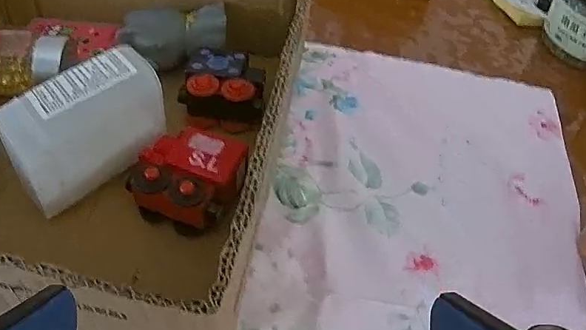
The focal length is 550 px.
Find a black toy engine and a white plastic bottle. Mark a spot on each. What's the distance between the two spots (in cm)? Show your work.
Black toy engine: at (223, 92), depth ~ 31.9 cm
White plastic bottle: at (82, 126), depth ~ 25.6 cm
Difference across the image ~ 6.8 cm
Depth difference = 31.9 - 25.6 = 6.3 cm
Straight-line distance = sqrt(difference across the image**2 + depth difference**2) = sqrt(6.8**2 + 6.3**2) = 9.3 cm
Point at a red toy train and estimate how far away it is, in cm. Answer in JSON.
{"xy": [193, 177], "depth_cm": 27.1}
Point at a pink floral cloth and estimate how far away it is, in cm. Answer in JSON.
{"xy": [422, 133], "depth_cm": 36.4}
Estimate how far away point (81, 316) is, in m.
0.21
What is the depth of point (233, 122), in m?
0.33
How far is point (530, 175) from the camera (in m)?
0.34
